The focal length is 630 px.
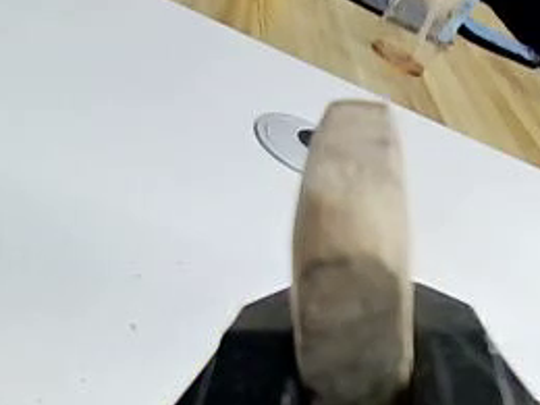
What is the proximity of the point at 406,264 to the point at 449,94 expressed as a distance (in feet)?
1.930

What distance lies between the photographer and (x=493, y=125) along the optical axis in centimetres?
59.7

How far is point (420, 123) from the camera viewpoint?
0.457 m

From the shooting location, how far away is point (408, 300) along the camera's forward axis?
0.064 metres

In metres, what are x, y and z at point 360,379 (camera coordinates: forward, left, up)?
(0.066, -0.010, -0.019)

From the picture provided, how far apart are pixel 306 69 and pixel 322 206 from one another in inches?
15.24

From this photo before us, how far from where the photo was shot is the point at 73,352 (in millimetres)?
193

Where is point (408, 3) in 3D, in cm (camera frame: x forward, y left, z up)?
(64.3, -14.2, 20.3)

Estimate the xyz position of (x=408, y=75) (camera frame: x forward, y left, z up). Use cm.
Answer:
(60.3, -13.4, 12.2)

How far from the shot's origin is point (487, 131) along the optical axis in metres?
0.567

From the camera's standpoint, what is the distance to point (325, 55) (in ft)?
1.749

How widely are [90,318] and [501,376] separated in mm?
164

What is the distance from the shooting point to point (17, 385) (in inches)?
7.01

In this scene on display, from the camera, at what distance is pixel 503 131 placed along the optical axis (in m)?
0.592

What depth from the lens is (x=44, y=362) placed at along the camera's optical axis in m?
0.187
